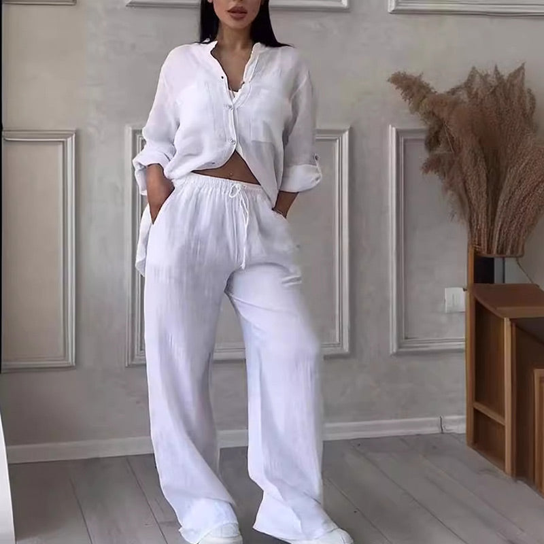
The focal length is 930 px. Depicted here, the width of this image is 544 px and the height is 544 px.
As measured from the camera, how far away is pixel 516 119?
304cm

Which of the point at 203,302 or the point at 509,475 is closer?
the point at 203,302

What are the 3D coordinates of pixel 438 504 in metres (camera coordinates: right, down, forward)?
(0.47, 0.65, 2.60)

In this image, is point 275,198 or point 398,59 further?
point 398,59

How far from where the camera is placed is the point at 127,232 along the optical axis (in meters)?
3.06

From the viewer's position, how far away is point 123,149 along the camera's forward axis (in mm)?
3047

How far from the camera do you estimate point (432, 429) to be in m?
3.38

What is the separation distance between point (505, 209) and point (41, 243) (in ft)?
4.93

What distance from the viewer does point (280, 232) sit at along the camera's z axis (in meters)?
2.25

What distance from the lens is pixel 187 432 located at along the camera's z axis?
7.30 ft

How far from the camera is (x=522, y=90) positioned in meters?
3.12

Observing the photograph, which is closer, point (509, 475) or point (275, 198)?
point (275, 198)

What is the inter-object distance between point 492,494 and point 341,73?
1467mm

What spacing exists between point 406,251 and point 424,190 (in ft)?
0.74

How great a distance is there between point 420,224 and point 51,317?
132cm

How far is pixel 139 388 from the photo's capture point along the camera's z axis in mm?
3141

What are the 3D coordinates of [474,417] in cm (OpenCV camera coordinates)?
(70, 50, 321)

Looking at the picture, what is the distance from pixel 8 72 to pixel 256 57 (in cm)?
106

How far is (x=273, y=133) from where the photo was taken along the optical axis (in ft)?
7.30

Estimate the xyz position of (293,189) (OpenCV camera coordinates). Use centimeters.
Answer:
(5, -20, 231)

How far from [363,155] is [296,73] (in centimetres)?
99
